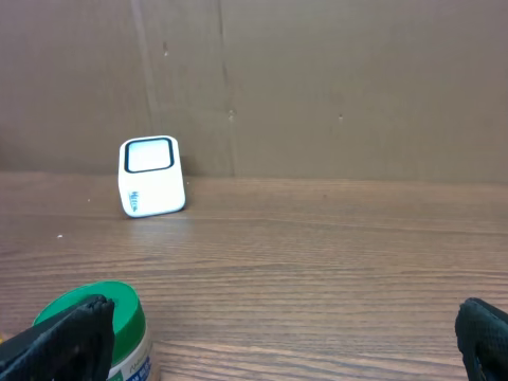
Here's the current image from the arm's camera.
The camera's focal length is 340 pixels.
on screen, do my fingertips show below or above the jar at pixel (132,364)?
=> The fingertips appear above the jar at pixel (132,364) in the camera image.
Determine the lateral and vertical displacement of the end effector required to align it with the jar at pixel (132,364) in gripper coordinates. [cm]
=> You'd move 10.9cm left and 13.3cm down.
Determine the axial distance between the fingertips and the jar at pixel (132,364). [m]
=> 0.088m from the fingertips.
